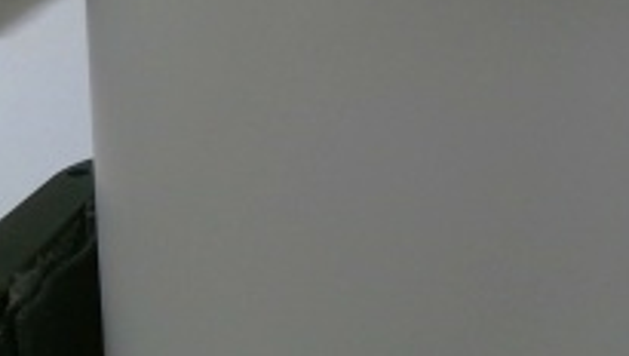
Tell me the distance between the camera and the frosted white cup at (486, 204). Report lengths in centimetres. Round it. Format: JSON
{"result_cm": 5}
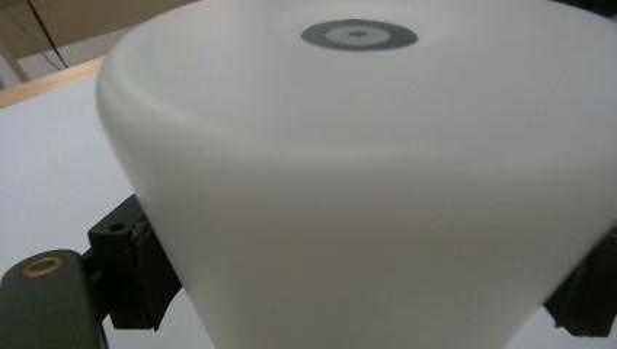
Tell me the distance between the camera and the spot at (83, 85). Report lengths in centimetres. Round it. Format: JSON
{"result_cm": 30}
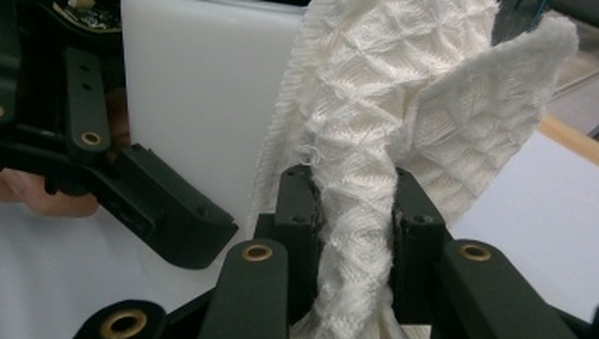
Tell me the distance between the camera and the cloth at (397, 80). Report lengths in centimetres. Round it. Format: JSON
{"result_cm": 10}
